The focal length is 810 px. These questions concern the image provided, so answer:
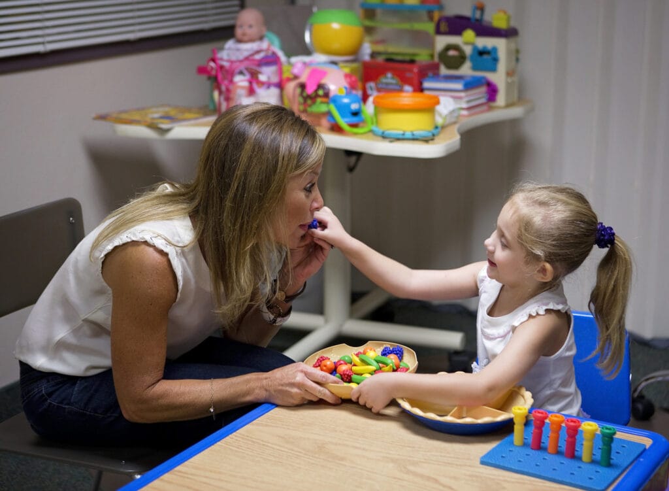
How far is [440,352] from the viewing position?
299 centimetres

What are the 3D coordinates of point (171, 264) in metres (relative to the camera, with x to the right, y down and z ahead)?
(-0.27, 0.03, 1.36)

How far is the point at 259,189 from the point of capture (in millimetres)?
1358

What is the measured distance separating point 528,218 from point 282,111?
0.46 metres

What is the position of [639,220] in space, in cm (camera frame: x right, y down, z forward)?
(111, -9, 295)

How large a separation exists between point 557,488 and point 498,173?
2.29 metres

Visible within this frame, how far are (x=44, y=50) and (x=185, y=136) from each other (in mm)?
529

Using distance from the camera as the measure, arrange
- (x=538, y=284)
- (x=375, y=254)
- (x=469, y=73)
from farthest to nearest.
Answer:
(x=469, y=73) → (x=375, y=254) → (x=538, y=284)

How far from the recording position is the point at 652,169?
2.89m

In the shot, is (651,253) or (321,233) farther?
(651,253)

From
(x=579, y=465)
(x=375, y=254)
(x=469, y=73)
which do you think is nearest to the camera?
(x=579, y=465)

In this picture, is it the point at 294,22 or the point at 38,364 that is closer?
the point at 38,364

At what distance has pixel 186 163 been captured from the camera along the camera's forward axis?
3250 millimetres

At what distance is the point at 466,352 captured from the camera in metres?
2.83

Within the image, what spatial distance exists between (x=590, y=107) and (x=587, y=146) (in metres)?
0.14

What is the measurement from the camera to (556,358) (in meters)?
1.38

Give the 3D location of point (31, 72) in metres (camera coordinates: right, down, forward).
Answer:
(-0.94, -0.54, 2.53)

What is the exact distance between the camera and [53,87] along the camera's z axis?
261cm

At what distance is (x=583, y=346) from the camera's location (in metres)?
1.55

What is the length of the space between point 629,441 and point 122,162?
2.24m

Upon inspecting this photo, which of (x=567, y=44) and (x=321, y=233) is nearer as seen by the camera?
(x=321, y=233)

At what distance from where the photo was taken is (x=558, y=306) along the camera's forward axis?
1.36m

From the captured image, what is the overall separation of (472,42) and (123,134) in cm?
120
